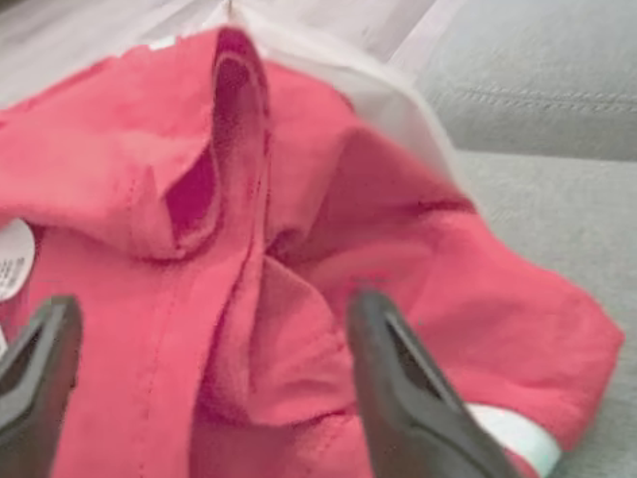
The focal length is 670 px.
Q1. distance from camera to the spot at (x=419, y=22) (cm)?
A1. I'd estimate 151.4 centimetres.

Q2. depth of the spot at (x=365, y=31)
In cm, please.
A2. 151.0 centimetres.

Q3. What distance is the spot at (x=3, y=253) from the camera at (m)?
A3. Close to 0.170 metres.

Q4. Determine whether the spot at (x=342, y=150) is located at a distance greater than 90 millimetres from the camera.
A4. Yes.

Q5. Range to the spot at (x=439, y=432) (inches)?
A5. Around 3.2 inches.

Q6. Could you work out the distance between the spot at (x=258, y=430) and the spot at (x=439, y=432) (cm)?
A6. I'd say 7.6 centimetres.

